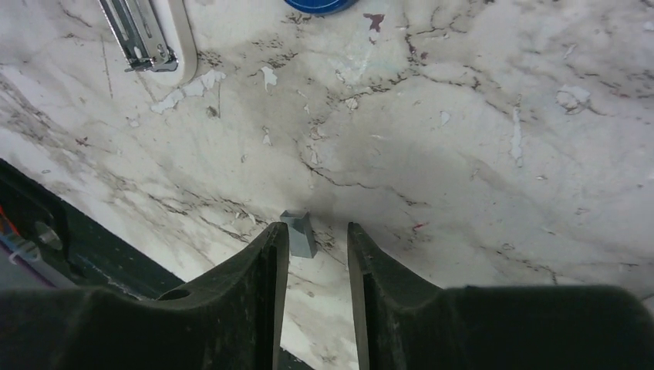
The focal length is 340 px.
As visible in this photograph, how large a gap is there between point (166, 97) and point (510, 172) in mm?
151

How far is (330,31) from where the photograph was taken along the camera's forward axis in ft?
0.37

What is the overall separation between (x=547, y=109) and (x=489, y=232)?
48 millimetres

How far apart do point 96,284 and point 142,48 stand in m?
0.27

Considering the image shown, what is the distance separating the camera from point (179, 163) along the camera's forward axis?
180mm

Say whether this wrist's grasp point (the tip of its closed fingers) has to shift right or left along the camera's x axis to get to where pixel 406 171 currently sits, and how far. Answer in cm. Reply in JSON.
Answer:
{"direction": "right", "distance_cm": 3.5}

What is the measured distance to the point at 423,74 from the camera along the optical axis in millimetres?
107

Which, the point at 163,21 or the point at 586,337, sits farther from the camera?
the point at 163,21

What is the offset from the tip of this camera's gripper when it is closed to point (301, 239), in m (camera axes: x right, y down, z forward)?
(-0.008, 0.006, 0.009)

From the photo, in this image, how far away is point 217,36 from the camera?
132 mm

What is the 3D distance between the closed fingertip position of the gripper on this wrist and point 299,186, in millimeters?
21

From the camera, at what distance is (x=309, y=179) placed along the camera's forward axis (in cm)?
14.8

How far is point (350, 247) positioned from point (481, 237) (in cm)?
5.2

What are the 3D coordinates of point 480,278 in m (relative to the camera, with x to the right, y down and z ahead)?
(0.062, 0.038, 0.136)

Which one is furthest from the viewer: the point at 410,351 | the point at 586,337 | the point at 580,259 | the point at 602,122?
the point at 580,259

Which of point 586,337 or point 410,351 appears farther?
point 410,351

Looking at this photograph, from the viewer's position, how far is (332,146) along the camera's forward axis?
135mm

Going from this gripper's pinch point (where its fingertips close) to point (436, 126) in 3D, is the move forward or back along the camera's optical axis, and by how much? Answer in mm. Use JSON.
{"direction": "back", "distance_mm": 35}

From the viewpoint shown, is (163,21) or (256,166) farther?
(256,166)

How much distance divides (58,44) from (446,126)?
199 mm

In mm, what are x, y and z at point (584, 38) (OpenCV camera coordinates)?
(67, -39, 87)

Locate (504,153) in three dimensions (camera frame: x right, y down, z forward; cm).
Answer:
(5.8, -1.1, 10.9)

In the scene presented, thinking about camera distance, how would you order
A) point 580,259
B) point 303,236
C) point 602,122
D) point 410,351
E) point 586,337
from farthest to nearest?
point 303,236 > point 580,259 > point 602,122 > point 410,351 > point 586,337

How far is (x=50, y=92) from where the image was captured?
19.7 cm

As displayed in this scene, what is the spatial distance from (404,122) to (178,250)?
0.590ft

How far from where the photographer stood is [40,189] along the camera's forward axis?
0.879ft

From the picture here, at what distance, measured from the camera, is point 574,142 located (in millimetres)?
99
